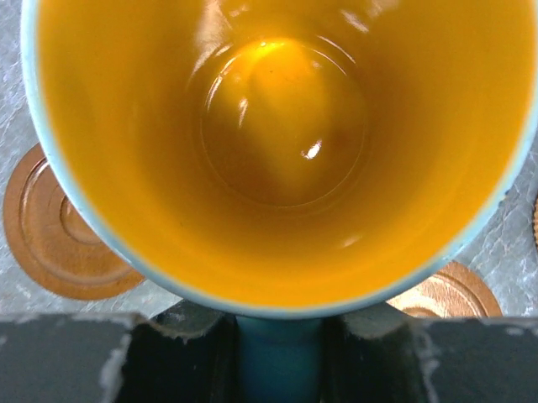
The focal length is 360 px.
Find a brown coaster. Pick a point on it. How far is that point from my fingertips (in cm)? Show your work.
Where the fingertips would meet: pixel (282, 248), depth: about 14.9 cm
Brown coaster: pixel (65, 258), depth: about 22.9 cm
Ahead = object depth - fingertip depth = 22.9 - 14.9 = 8.0 cm
Right of the fingertips: about -13.9 cm
Down from the fingertips: about 1.7 cm
Distance = sqrt(ahead^2 + right^2 + down^2) = sqrt(8.0^2 + (-13.9)^2 + 1.7^2) = 16.1 cm
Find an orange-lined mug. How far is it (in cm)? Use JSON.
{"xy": [285, 138], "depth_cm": 14.7}
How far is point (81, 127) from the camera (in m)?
0.073
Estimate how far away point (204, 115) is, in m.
0.144
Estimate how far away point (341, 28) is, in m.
0.132
